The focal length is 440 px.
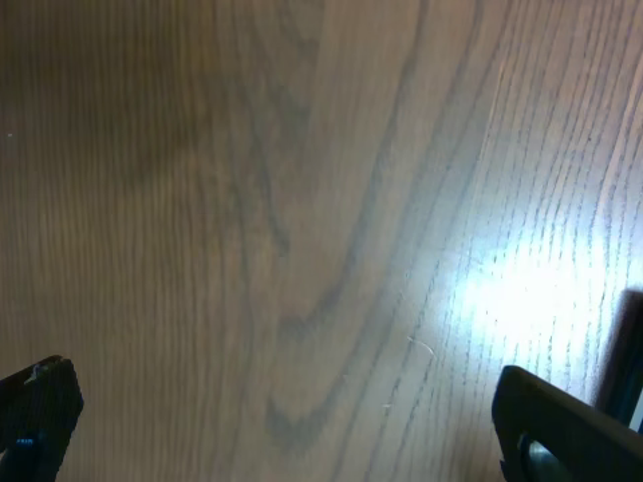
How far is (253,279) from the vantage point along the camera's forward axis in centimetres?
25.7

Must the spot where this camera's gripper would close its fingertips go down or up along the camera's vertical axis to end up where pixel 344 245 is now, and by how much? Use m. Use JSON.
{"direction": "up", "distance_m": 0.032}

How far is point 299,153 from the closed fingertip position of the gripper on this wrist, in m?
0.170

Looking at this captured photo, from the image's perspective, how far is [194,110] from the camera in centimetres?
23.5

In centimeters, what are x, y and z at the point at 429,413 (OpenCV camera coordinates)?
(6.7, 10.8, 28.1)

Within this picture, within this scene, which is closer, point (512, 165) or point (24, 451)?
point (24, 451)

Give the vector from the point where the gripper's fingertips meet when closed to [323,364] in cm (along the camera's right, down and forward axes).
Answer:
(1.0, 4.2, 17.6)

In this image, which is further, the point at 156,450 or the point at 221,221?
the point at 156,450

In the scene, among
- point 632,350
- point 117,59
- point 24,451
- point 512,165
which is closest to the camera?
point 24,451

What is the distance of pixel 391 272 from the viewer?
26.0 centimetres

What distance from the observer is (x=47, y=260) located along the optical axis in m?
0.249

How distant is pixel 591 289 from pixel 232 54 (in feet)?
0.801

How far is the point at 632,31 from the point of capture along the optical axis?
0.237 m

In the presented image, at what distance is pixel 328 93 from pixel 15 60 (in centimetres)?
17.5

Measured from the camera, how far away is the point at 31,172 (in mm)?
238

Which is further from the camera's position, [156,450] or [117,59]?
[156,450]

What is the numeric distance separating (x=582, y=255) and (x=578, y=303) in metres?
0.029

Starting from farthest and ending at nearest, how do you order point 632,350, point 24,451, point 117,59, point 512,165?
1. point 632,350
2. point 512,165
3. point 117,59
4. point 24,451

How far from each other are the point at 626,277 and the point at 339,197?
0.172 metres

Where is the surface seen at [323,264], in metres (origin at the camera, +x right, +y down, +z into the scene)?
(0.001, 0.014, 0.257)

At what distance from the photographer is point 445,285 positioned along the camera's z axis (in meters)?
0.263

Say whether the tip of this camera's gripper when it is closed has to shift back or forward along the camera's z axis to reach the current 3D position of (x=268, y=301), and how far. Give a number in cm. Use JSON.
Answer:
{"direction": "forward", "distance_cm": 16.6}

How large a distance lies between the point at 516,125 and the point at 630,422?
190 mm

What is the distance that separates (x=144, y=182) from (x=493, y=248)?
205 mm

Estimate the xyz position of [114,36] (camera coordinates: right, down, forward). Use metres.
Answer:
(-0.112, -0.111, 0.225)

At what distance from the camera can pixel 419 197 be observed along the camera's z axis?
251 millimetres

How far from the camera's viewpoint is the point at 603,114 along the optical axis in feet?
0.805
